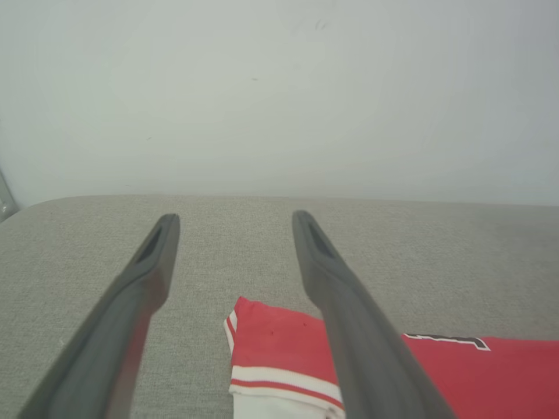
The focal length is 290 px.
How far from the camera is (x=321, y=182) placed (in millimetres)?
649

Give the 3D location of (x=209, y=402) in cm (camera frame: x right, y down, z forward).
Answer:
(-5.0, 13.7, 20.0)

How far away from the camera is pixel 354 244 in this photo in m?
0.367

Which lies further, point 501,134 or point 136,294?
point 501,134

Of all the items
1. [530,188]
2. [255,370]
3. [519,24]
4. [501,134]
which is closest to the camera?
[255,370]

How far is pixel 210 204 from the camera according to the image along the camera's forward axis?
438mm

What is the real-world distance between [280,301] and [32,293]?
248 millimetres

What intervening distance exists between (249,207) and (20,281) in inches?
11.51

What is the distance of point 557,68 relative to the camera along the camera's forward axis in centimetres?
56.3

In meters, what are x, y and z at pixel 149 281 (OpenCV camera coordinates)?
(-0.034, 0.019, 0.071)

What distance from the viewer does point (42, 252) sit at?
31.1 centimetres

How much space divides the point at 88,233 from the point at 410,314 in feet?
1.253

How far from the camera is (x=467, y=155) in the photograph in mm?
650

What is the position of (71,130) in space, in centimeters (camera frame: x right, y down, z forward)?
(-42.5, -16.2, 53.4)

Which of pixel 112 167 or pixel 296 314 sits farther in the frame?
pixel 112 167

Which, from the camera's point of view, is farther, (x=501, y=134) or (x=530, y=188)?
(x=530, y=188)

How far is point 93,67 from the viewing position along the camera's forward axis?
18.76 inches

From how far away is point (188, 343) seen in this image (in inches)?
9.19

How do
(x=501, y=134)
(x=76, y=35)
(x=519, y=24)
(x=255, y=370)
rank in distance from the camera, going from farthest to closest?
1. (x=501, y=134)
2. (x=519, y=24)
3. (x=76, y=35)
4. (x=255, y=370)

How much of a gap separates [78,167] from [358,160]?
61.1cm

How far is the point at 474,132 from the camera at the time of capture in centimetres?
62.2

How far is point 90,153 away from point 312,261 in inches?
25.47

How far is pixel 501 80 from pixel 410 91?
0.178 meters
